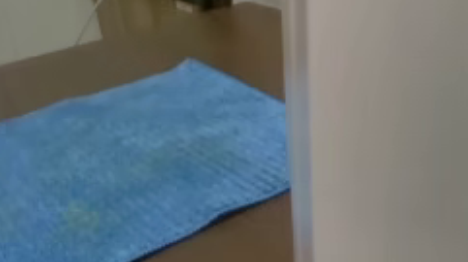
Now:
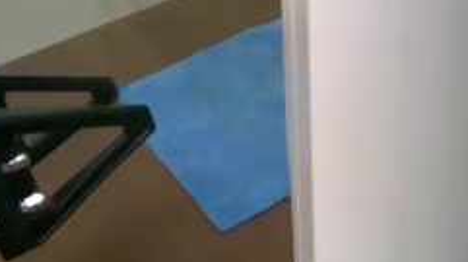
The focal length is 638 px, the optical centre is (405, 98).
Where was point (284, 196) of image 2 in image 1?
out of view
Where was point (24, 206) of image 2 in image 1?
out of view
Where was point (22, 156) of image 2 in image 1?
out of view
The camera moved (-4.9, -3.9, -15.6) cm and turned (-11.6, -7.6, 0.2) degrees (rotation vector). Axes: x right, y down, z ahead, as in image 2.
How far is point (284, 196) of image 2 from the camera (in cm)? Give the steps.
Match in image 1: out of view, so can't triangulate
Depth by eye ~ 53.4 cm
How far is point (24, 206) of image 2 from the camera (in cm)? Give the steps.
Match in image 1: out of view, so can't triangulate
Depth by eye ~ 29.5 cm
